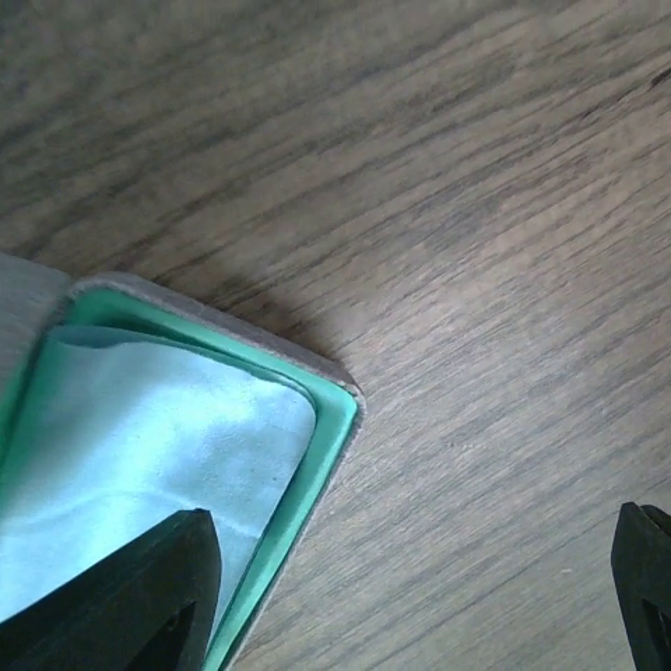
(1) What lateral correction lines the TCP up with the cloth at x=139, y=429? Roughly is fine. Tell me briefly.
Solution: Just about 55 mm to the left.
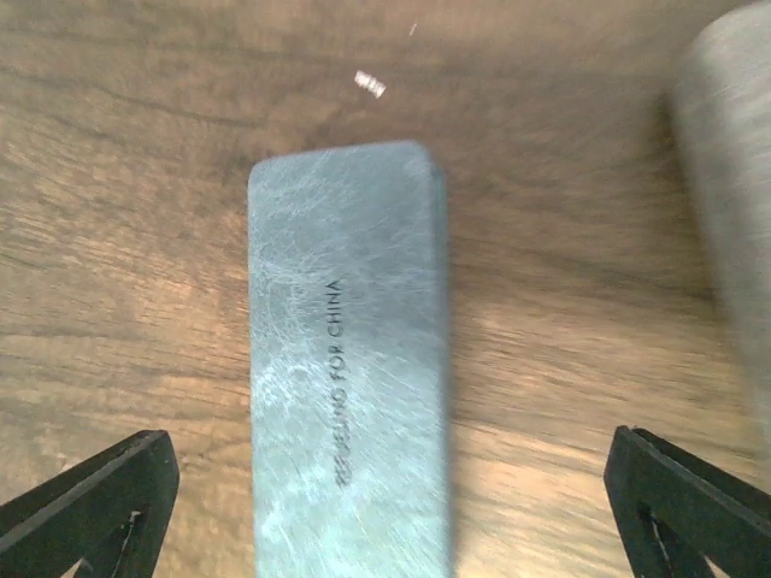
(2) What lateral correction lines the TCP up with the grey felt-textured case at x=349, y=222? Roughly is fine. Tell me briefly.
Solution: Just about 14 mm to the left.
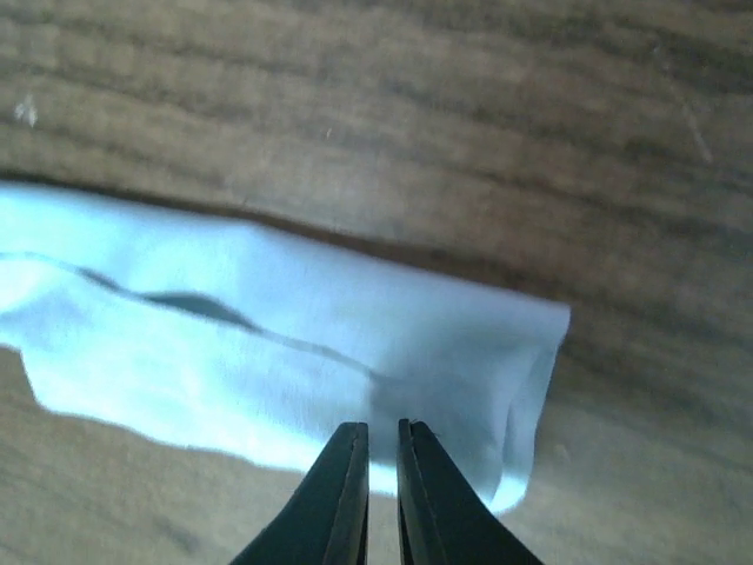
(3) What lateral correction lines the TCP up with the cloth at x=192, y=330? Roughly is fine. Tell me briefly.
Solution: Just about 42 mm to the left.
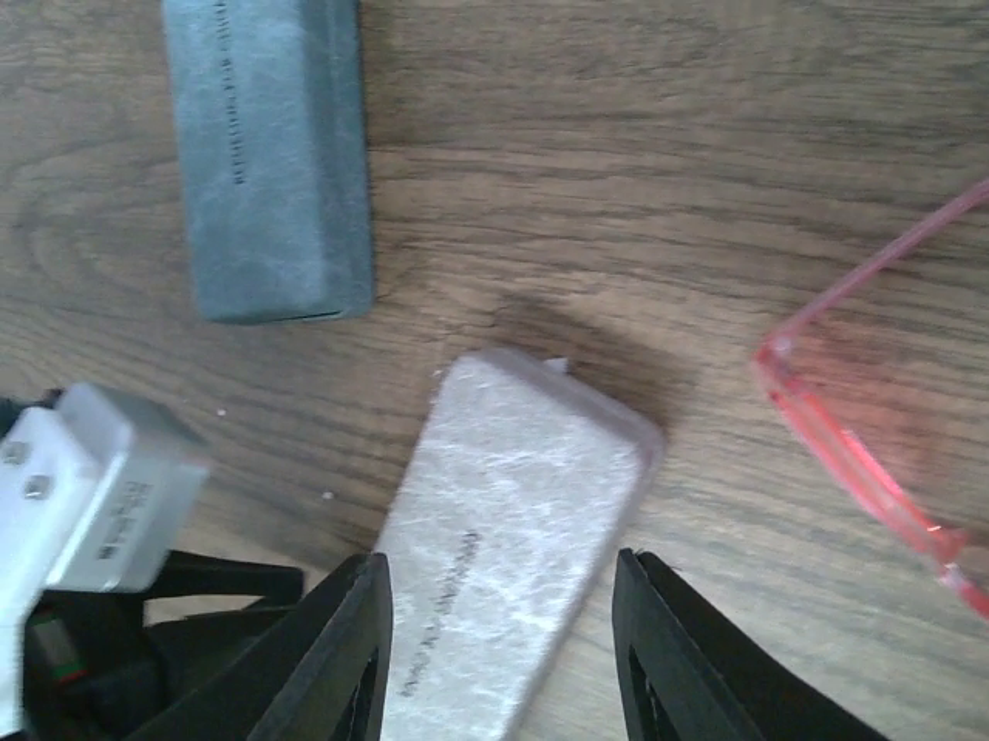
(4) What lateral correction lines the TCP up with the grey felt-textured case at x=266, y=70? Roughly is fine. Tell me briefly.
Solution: Just about 81 mm to the left.
